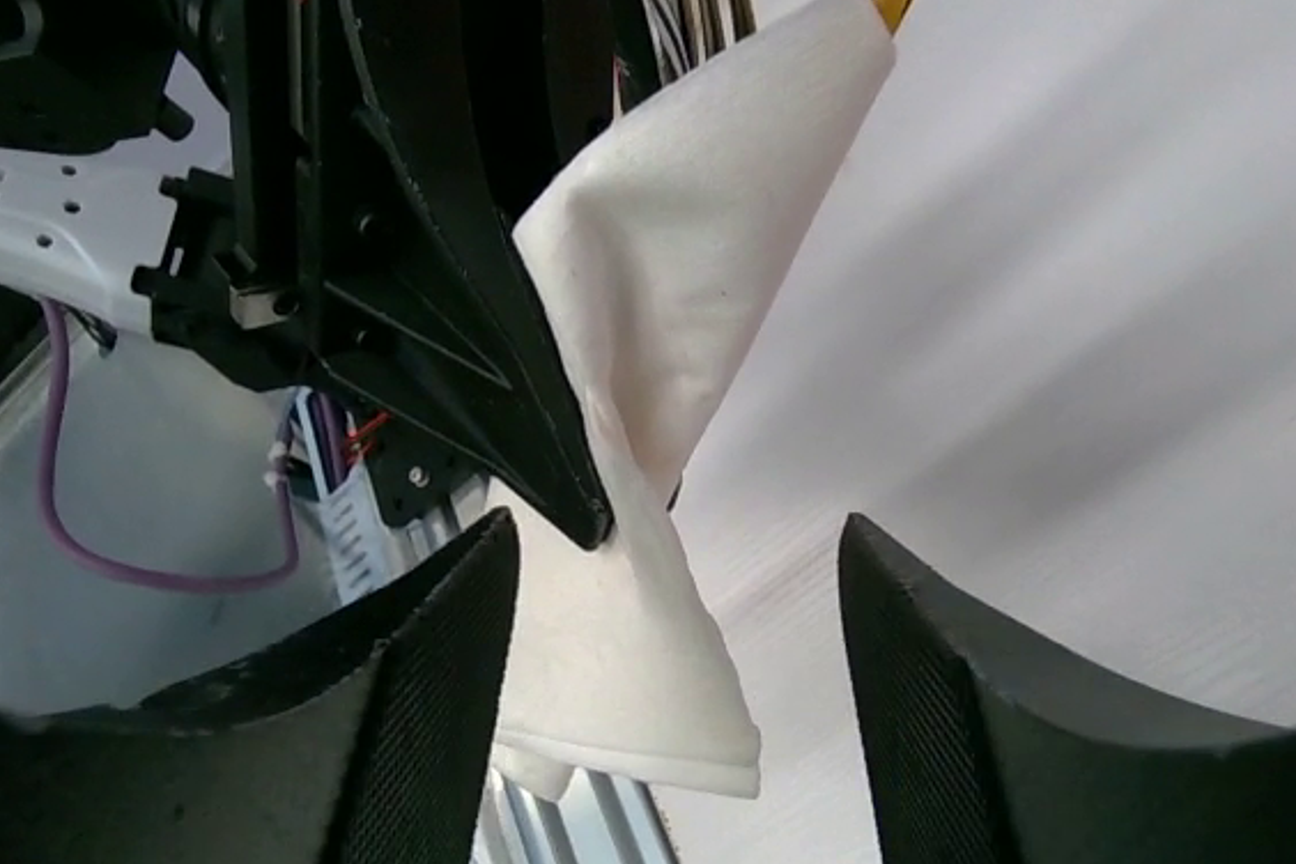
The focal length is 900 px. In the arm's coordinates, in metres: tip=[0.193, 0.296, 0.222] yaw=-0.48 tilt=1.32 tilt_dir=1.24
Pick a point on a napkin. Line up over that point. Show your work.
Napkin: pixel (656, 249)
Spot straight below the gripper: (977, 675)
Error right in the image: about 0.011 m (as if seen from straight overhead; perspective puts the point's pixel left of the landing spot)
Error up in the image: about 0.036 m
Image right, in the arm's axes = (cos(yaw), sin(yaw)) = (cos(-0.48), sin(-0.48)) = (0.887, -0.462)
Image up, in the arm's axes = (-sin(yaw), cos(yaw)) = (0.462, 0.887)
Move = error right * image right + error up * image up = 0.011 * (0.887, -0.462) + 0.036 * (0.462, 0.887) = (0.026, 0.027) m
Target = tip + move = (0.193, 0.296) + (0.026, 0.027) = (0.219, 0.323) m
Length of the move = sqrt(0.026^2 + 0.027^2) = 0.037 m
Lined up already (within 0.02 m)? 0.037 >= 0.02, so no
